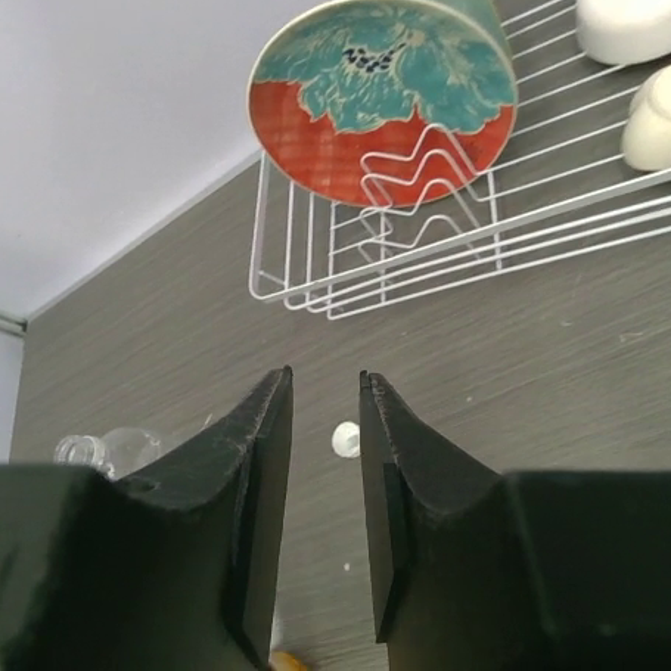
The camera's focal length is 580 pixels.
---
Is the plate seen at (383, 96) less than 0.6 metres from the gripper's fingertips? yes
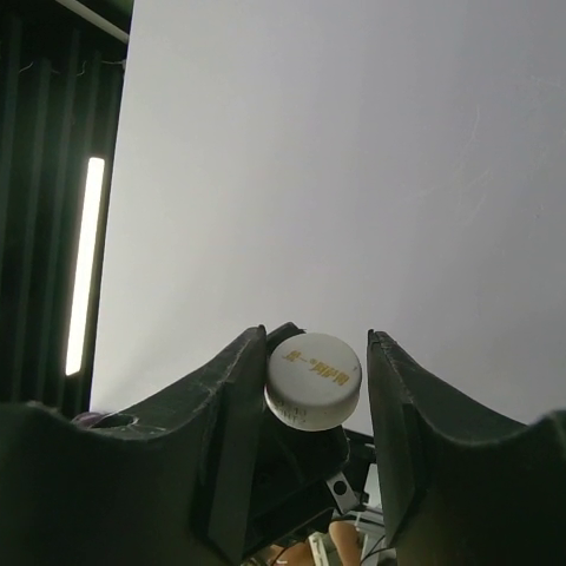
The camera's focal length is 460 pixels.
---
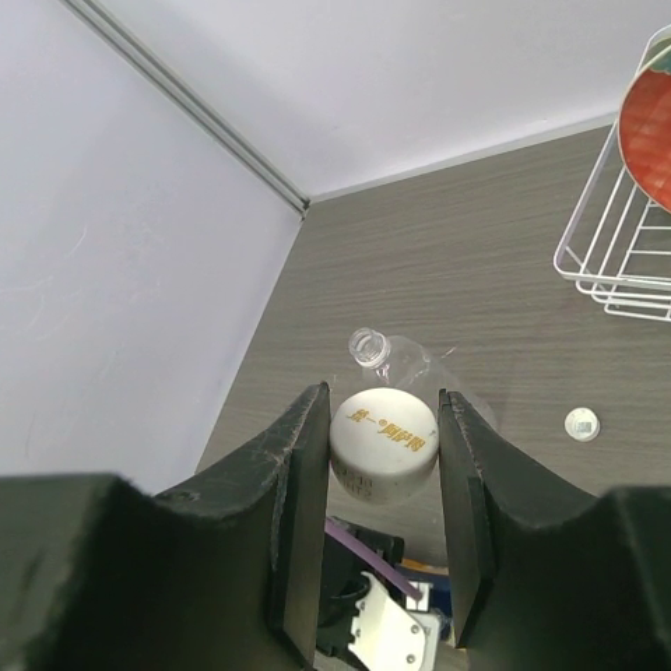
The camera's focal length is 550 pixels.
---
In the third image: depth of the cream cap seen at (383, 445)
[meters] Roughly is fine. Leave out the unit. 0.13
